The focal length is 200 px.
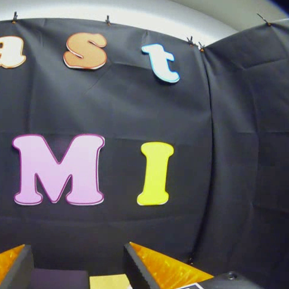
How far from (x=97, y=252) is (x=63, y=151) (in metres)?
0.528

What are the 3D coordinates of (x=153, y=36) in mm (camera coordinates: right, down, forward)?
(115, -686, 952)

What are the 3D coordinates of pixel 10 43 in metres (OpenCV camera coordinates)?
(-0.544, -0.582, 0.643)

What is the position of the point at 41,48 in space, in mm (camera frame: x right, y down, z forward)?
(-407, -520, 701)

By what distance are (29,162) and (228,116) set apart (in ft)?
3.150

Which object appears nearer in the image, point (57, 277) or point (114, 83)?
point (57, 277)

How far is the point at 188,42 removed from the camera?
1.060 metres

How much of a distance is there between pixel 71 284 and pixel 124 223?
18.77 inches

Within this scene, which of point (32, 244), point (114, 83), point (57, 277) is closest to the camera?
point (57, 277)

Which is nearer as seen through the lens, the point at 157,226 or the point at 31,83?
the point at 31,83

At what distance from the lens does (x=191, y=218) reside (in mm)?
935

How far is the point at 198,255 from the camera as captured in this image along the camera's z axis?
924 millimetres

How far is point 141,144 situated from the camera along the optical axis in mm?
840

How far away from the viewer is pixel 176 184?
0.900m

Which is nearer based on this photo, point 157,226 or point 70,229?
point 70,229

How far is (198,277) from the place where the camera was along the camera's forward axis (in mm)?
85

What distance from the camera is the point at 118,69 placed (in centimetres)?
83.6

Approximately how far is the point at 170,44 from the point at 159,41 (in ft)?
0.240

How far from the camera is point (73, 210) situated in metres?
0.693

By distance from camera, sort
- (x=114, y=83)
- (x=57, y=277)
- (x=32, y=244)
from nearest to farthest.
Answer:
(x=57, y=277) < (x=32, y=244) < (x=114, y=83)

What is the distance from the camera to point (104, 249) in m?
0.733

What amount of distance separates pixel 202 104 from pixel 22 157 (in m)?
0.912

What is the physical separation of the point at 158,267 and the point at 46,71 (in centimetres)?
84.0
